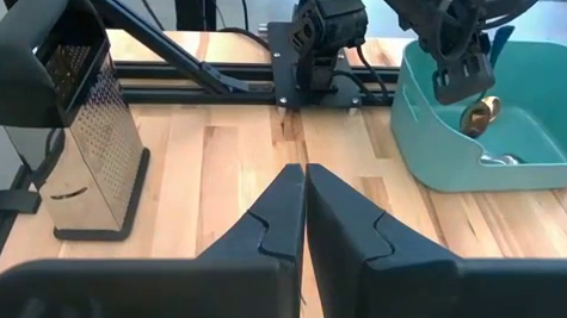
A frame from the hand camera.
the dark box grater seen at [59, 110] L/R ... left
fingertip plane to the dark box grater seen at [59, 110] ... 6.7 inches
